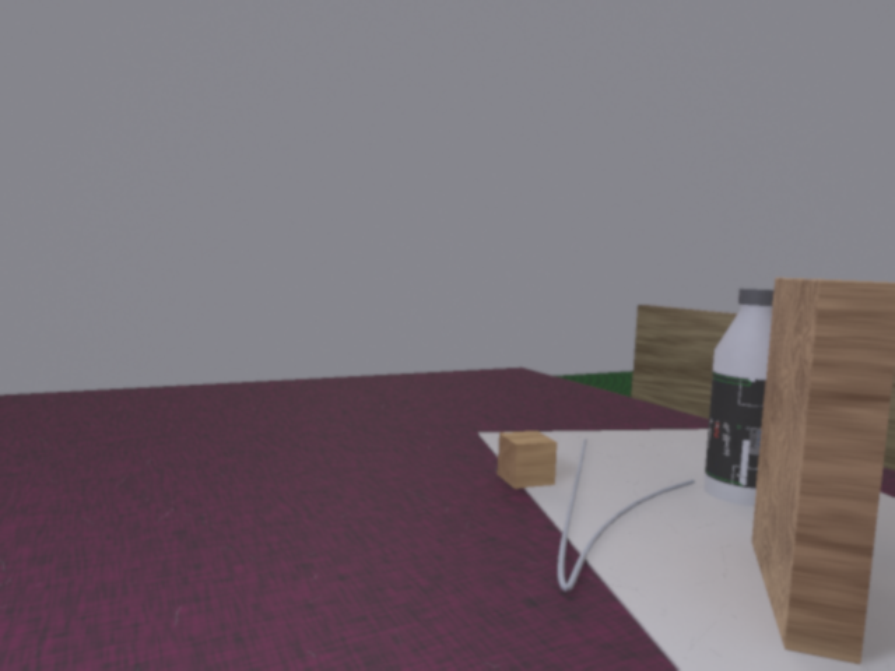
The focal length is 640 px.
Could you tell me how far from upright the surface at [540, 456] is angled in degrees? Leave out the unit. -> 0
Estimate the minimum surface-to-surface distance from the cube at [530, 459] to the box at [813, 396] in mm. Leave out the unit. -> 163
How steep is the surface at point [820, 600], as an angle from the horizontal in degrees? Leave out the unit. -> 90
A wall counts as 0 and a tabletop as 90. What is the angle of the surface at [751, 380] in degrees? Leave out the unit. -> 1
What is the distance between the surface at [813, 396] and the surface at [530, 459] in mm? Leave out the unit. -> 274
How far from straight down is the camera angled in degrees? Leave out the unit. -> 84
